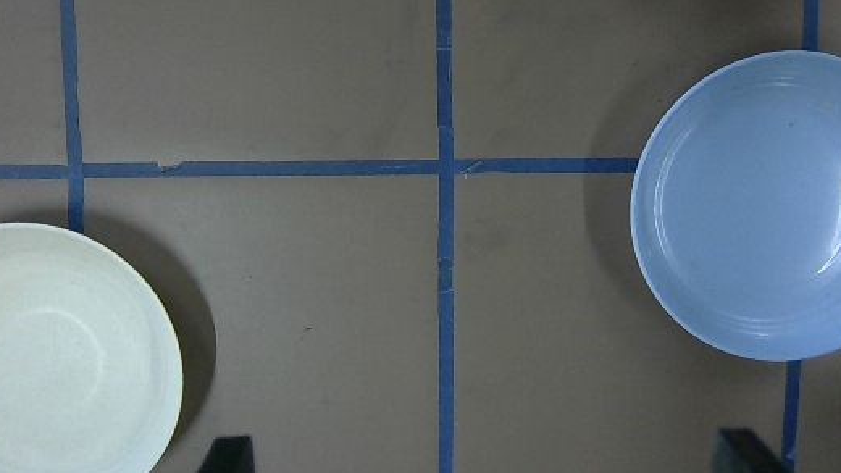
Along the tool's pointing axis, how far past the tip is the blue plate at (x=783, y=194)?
0.342 metres.
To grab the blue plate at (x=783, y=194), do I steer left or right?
Right.
